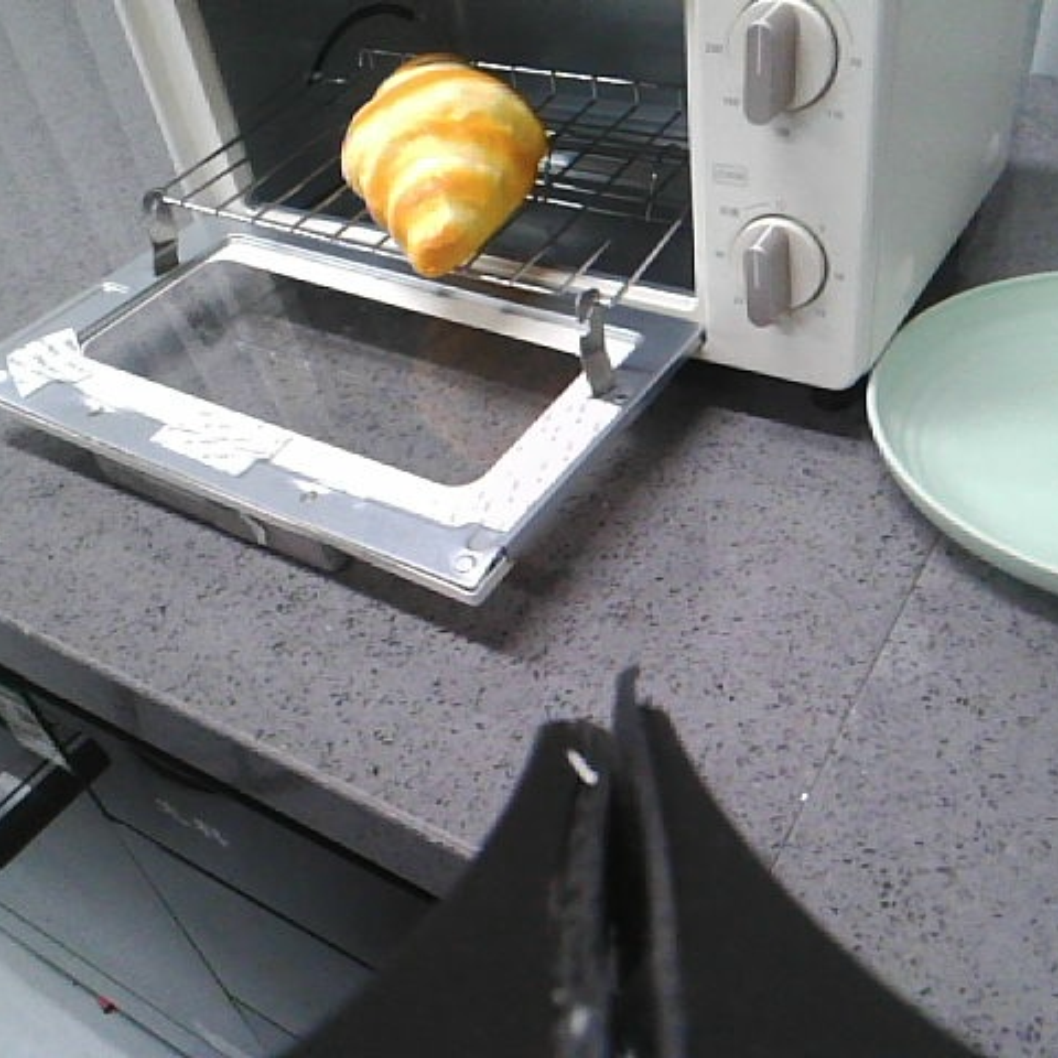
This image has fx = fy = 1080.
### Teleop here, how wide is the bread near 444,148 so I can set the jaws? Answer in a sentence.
It's about 7.5 centimetres across.

